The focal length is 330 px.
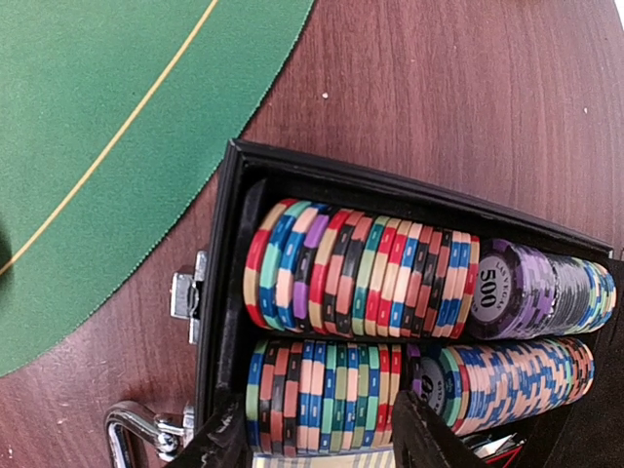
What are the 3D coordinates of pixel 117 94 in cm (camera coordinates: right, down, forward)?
(-7.2, -5.0, 9.8)

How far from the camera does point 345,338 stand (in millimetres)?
105

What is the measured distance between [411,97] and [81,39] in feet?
0.456

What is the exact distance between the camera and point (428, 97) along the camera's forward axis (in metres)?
0.133

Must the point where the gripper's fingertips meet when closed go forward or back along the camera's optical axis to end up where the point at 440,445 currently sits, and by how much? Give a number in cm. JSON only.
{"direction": "back", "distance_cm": 3.2}

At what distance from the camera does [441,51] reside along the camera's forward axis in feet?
0.436

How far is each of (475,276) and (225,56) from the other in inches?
4.57

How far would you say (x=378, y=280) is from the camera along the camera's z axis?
0.294ft

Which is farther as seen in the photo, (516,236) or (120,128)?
(516,236)

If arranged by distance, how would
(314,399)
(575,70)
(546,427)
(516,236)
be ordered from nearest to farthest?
(314,399), (516,236), (546,427), (575,70)

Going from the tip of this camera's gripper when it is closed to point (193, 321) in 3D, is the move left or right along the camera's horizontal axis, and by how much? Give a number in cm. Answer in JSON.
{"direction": "left", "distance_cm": 3.6}

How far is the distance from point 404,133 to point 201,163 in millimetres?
81

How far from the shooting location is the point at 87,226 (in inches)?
3.92

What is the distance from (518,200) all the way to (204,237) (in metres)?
0.151

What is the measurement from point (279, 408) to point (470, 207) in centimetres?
8.7

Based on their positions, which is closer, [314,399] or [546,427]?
[314,399]

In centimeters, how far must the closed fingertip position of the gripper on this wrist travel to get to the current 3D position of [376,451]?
4.4

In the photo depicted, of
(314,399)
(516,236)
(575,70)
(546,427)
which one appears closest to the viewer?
(314,399)

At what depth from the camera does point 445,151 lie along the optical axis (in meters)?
0.137

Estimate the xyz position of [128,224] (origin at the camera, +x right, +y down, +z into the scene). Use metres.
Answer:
(-0.066, -0.002, 0.104)

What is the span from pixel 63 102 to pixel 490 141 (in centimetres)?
18.7

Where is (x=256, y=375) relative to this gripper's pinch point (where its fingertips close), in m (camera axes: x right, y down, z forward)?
(-0.018, -0.014, -0.006)

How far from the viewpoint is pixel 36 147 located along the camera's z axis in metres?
0.091

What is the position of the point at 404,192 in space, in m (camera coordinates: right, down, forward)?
(0.026, -0.011, 0.096)

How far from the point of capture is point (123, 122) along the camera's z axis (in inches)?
3.94

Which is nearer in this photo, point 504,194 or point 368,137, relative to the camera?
point 368,137

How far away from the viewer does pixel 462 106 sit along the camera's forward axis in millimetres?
138
